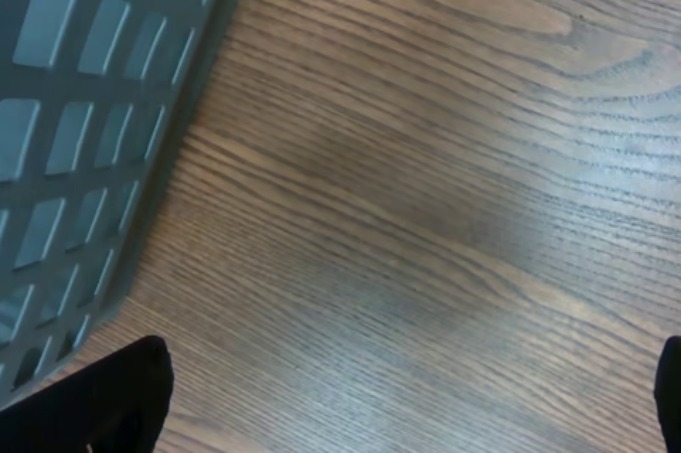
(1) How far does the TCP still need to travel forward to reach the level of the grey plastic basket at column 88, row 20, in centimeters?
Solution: The grey plastic basket at column 88, row 20: 8.0 cm.
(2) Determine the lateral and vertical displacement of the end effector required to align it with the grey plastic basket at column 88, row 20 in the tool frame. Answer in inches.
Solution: Move 3.9 in to the left and 2.4 in up.
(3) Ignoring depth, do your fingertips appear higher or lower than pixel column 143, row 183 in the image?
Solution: In the image, the fingertips appear lower than pixel column 143, row 183.
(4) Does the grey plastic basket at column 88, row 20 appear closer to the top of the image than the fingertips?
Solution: Yes.
